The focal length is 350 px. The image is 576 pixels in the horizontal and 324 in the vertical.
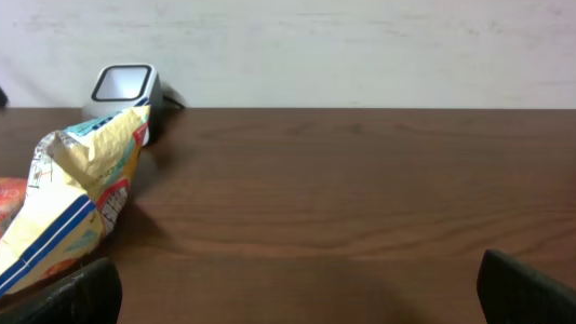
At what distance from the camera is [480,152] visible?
0.471 meters

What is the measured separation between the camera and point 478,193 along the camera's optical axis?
39.2 cm

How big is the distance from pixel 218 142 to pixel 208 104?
0.437 feet

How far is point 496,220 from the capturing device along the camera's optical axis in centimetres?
35.2

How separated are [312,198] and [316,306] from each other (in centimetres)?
13.9

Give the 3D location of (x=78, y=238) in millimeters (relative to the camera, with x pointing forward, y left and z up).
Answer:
(292, 174, -63)

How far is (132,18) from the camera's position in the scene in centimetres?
54.2

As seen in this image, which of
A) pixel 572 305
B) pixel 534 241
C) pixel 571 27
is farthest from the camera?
pixel 571 27

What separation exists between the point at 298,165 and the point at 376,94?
23.3cm

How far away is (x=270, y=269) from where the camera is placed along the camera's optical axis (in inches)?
12.04

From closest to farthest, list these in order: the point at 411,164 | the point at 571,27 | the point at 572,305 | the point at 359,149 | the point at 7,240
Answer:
the point at 572,305 < the point at 7,240 < the point at 411,164 < the point at 359,149 < the point at 571,27

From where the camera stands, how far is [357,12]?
52.8 centimetres

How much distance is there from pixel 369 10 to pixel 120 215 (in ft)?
1.451

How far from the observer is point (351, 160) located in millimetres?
459

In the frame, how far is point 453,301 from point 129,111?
35.4 cm

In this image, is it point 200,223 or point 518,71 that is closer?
point 200,223

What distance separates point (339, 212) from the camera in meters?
0.369

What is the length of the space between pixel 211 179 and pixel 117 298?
0.339 m

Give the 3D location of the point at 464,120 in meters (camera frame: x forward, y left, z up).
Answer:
(0.560, -0.285, 0.067)

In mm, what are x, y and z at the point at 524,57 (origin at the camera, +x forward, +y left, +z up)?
(554, -382, 168)

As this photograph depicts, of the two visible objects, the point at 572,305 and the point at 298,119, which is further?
the point at 298,119

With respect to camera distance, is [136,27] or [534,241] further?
[136,27]

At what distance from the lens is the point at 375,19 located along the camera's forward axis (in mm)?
533
